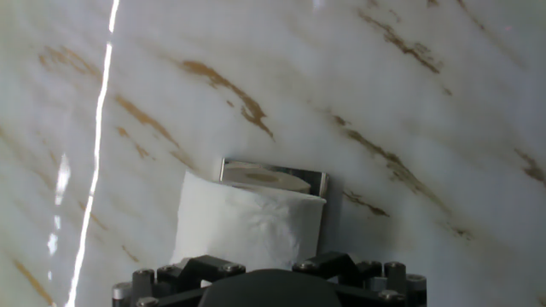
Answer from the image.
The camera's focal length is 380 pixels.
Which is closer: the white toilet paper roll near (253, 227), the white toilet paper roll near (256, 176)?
white toilet paper roll near (253, 227)
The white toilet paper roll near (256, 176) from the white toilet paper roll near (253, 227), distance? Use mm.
115
